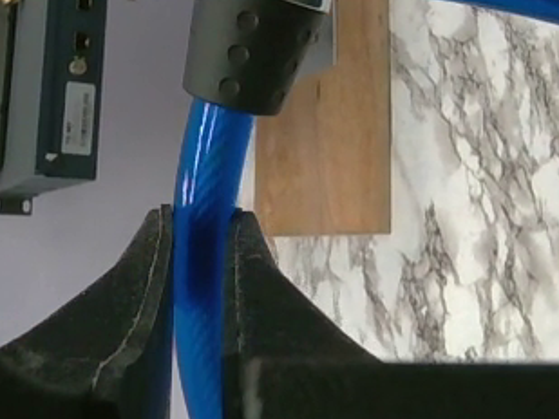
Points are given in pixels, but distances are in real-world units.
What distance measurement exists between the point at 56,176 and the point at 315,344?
0.424 m

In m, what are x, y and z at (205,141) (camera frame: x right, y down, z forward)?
(-0.014, -0.013, 0.131)

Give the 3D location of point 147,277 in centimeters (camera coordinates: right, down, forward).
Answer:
(-2.0, 1.0, 10.6)

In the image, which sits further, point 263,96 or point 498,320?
point 498,320

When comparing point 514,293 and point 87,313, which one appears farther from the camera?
point 514,293

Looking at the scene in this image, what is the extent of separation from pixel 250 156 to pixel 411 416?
0.825 metres

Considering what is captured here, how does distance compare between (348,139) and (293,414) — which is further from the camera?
(348,139)

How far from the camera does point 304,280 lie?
0.766 m

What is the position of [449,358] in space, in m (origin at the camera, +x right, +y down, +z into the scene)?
(0.136, 0.119, 0.595)

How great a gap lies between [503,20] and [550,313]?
0.742 feet

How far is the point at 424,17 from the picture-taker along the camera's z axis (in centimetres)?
63.3

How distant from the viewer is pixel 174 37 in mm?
897

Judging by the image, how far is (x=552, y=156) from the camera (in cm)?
52.1

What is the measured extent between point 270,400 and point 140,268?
7.1 cm

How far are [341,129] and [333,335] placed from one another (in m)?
0.633

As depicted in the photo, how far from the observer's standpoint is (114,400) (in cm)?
6.6

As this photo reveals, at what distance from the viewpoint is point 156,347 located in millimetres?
103

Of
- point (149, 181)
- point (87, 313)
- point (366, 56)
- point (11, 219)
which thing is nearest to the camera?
point (87, 313)

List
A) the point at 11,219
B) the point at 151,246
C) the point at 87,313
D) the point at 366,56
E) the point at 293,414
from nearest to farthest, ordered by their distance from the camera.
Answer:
1. the point at 293,414
2. the point at 87,313
3. the point at 151,246
4. the point at 366,56
5. the point at 11,219

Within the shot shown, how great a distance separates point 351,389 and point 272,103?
98mm

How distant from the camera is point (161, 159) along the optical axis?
2.832 feet

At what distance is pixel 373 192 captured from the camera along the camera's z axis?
0.669 meters

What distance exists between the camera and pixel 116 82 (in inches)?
33.21
